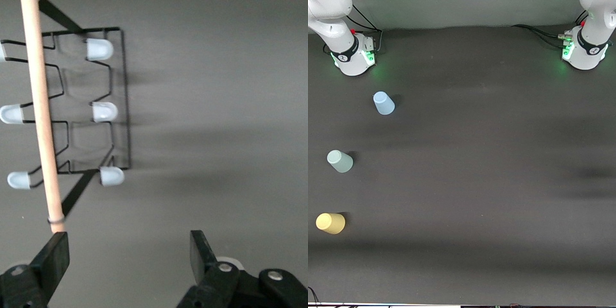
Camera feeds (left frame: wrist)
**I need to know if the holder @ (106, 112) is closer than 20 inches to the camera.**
Yes

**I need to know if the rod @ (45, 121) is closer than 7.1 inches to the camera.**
No

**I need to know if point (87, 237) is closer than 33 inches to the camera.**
Yes

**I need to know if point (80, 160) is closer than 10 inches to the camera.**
No

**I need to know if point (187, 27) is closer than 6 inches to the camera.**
No

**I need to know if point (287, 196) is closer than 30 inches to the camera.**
Yes

